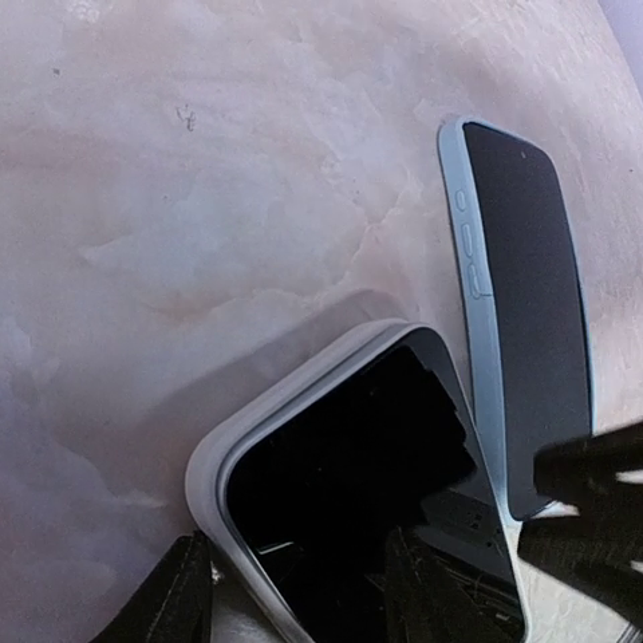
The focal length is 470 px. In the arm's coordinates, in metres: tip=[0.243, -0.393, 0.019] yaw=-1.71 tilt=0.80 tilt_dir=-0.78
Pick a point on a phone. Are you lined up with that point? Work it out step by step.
Phone: pixel (359, 449)
Where the gripper would land if lowered vertically: (282, 549)
Gap right in the picture ≈ 0.023 m
Gap up in the picture ≈ 0.022 m
Picture right, in the arm's axes = (cos(yaw), sin(yaw)) = (cos(-1.71), sin(-1.71)) = (-0.139, -0.990)
Picture up, in the arm's axes = (-sin(yaw), cos(yaw)) = (0.990, -0.139)
Move = gap right × picture right + gap up × picture up = 0.023 × (-0.139, -0.990) + 0.022 × (0.990, -0.139) = (0.019, -0.026) m
Target = tip + move = (0.243, -0.393) + (0.019, -0.026) = (0.262, -0.419) m
Length of the move = √(0.019² + (-0.026)²) = 0.032 m
Lined up (within 0.02 m)? 0.032 ≥ 0.02, so no
